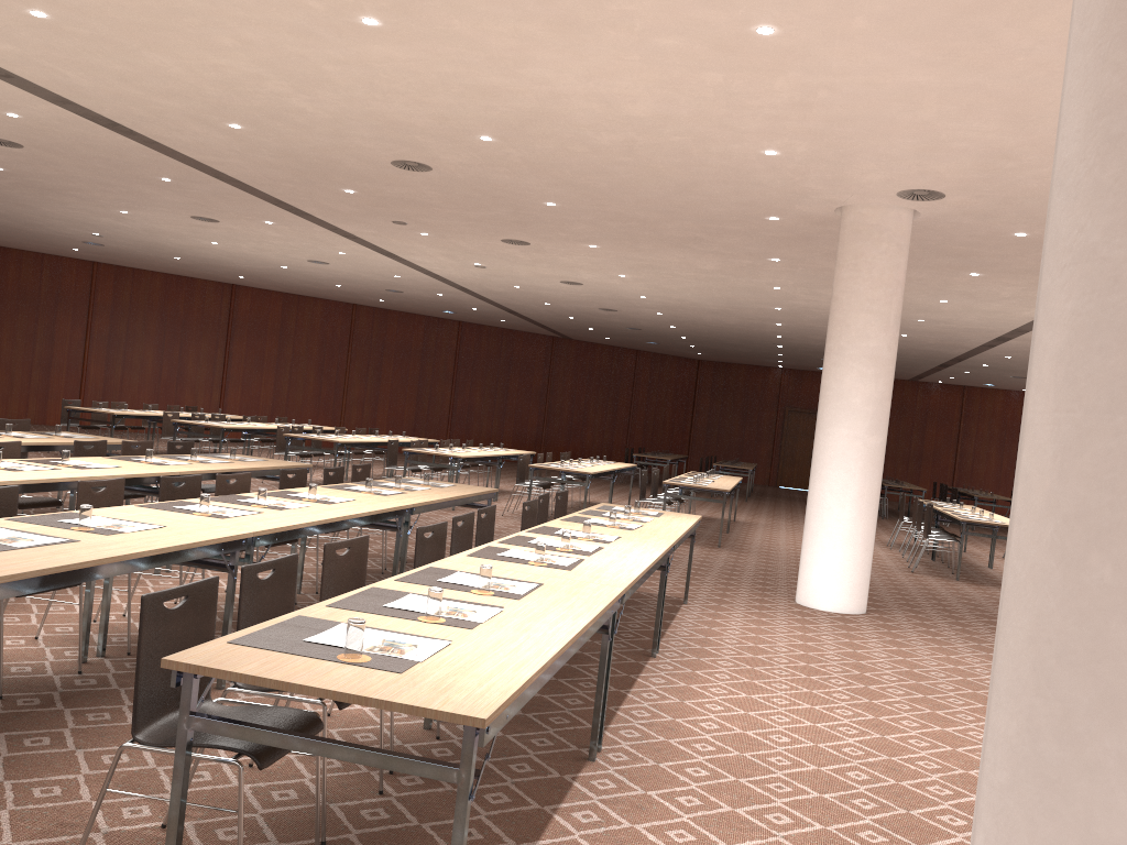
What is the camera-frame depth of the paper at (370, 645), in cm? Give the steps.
Opposite edges: (304, 638), (449, 643)
Real size across the line of sight ≈ 46.9 cm
Apparent size = √((449 − 304)² + (643 − 638)²) = 145 px
Focal length ≈ 980 px
Depth = focal length × real size ÷ apparent size = 980 × 46.9 ÷ 145 = 317.0 cm
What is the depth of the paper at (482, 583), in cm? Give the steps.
Opposite edges: (445, 576), (533, 590)
Real size across the line of sight ≈ 40.4 cm
Apparent size = √((533 − 445)² + (590 − 576)²) = 89 px
Depth = focal length × real size ÷ apparent size = 980 × 40.4 ÷ 89 = 444.9 cm
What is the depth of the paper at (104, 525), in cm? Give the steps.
Opposite edges: (59, 521), (163, 526)
Real size across the line of sight ≈ 51.7 cm
Apparent size = √((163 − 59)² + (526 − 521)²) = 104 px
Depth = focal length × real size ÷ apparent size = 980 × 51.7 ÷ 104 = 487.2 cm
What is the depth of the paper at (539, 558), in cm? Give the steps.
Opposite edges: (500, 552), (575, 564)
Real size across the line of sight ≈ 42.0 cm
Apparent size = √((575 − 500)² + (564 − 552)²) = 76 px
Depth = focal length × real size ÷ apparent size = 980 × 42.0 ÷ 76 = 541.6 cm
